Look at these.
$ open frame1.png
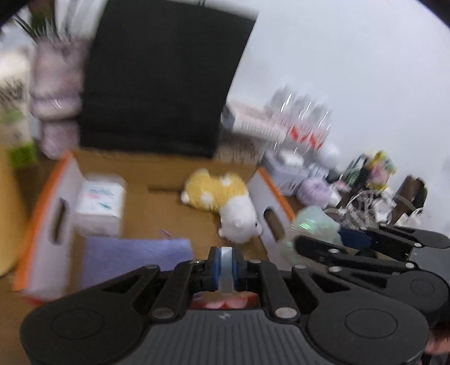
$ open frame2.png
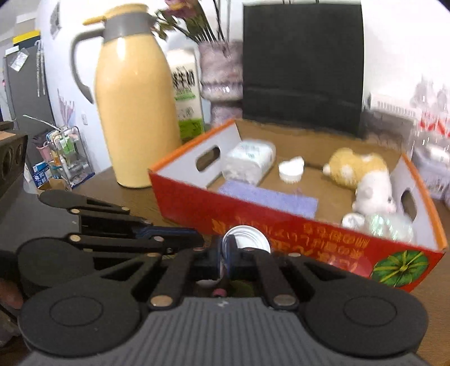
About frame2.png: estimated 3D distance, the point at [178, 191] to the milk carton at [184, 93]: 32.7 cm
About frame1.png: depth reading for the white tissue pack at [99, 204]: 22.6 cm
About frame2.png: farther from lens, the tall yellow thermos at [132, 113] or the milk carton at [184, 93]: The milk carton
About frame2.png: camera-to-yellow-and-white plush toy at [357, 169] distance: 26.1 cm
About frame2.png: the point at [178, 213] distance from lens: 24.1 cm
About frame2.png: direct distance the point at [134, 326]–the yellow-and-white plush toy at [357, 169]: 31.5 cm
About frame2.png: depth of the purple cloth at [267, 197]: 27.8 cm
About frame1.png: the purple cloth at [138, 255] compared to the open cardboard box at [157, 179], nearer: The purple cloth
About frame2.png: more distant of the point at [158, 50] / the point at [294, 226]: The point at [158, 50]
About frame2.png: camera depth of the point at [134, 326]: 4.1 cm
